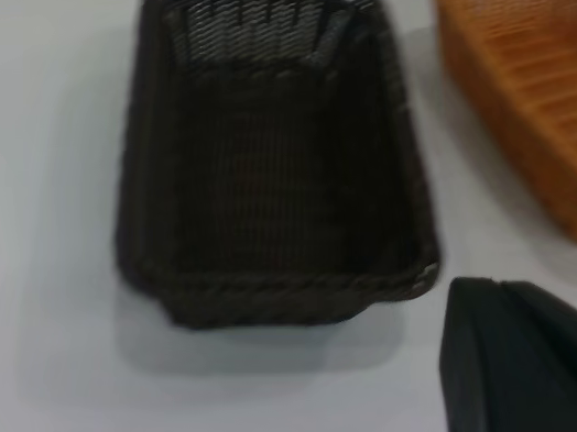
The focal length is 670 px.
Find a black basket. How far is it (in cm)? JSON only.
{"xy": [268, 168], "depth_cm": 56.2}
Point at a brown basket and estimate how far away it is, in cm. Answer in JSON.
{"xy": [532, 47], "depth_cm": 67.8}
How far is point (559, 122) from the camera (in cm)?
61.0
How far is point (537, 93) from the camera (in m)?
0.635
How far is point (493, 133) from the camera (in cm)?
58.9
